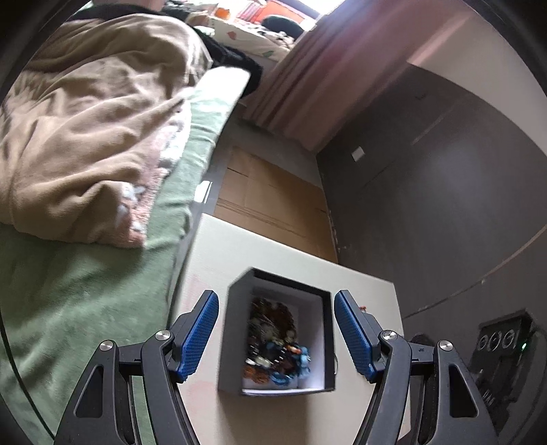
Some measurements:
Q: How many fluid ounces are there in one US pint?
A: 16 US fluid ounces
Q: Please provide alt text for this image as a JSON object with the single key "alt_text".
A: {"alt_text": "View from above a two-fingered gripper facing an open box of small multicoloured items on a pale surface, beside a bed with green and beige bedding."}
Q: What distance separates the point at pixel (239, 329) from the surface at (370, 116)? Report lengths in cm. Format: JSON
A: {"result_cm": 153.0}
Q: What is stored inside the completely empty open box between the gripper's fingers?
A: The box is not empty; it holds a cluster of small, multicoloured items.
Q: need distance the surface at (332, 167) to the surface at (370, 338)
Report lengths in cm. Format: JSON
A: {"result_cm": 150.3}
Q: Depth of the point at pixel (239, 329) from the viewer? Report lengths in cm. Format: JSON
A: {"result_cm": 16.4}
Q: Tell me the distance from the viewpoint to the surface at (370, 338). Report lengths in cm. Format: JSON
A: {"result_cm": 7.5}
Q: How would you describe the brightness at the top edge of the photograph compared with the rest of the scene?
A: A small area at the top edge is noticeably brighter than most of the scene.
